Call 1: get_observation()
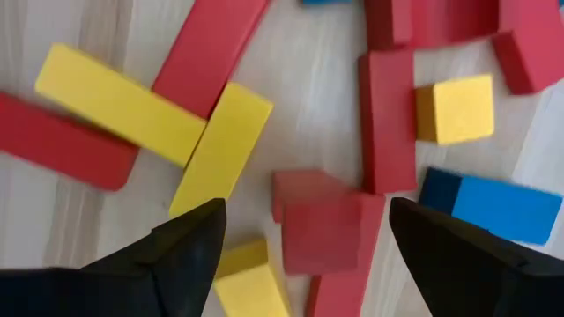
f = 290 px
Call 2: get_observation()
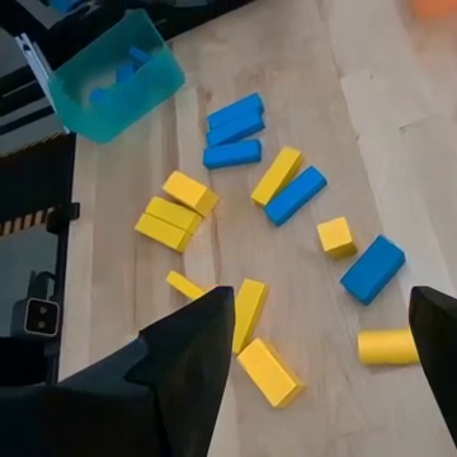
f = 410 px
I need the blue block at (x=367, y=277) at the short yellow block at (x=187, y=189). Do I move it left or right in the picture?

Left.

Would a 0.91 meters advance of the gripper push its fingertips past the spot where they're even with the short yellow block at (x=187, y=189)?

Yes.

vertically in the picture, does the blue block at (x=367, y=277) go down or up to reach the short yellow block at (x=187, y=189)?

Up.

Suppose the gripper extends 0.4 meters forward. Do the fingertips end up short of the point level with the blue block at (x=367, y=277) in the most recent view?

No.

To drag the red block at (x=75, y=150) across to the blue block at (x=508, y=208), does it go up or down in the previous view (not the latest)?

Down.

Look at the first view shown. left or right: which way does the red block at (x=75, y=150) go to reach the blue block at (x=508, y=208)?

Right.

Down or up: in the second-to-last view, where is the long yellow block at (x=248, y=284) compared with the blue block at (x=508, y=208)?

Down.

